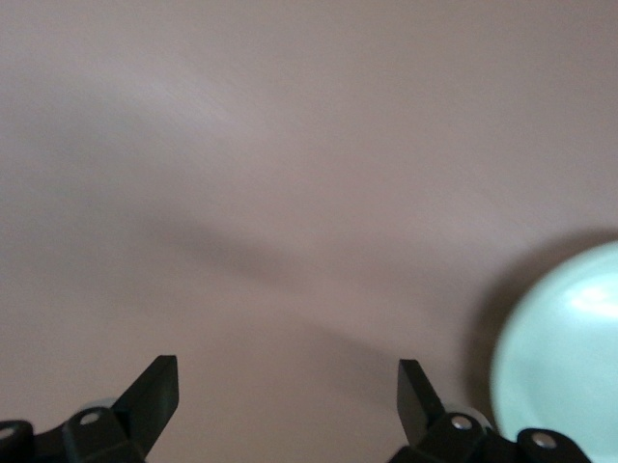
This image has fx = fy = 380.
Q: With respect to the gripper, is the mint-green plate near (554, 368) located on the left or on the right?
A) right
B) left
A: A
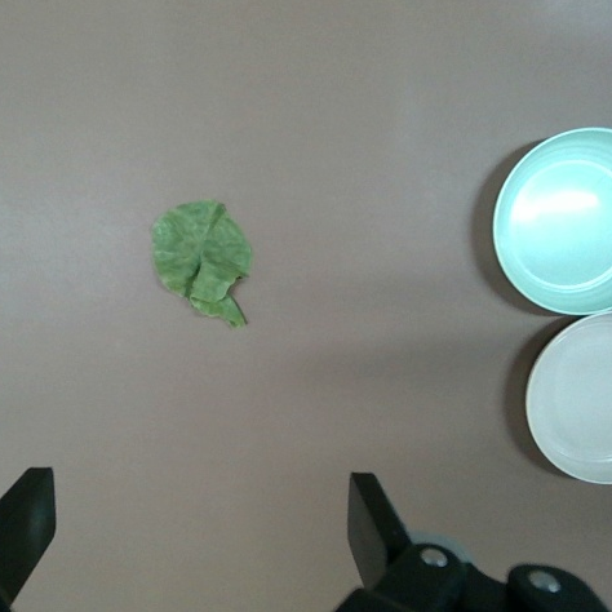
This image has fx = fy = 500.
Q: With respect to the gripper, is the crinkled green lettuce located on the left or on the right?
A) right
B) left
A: B
